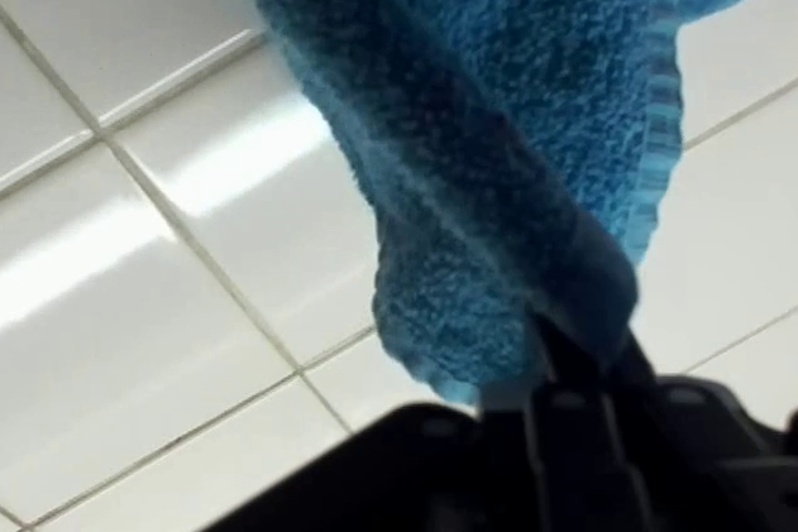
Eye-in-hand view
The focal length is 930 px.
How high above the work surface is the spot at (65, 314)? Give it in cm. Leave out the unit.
0.0

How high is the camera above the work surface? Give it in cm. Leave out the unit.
23.7

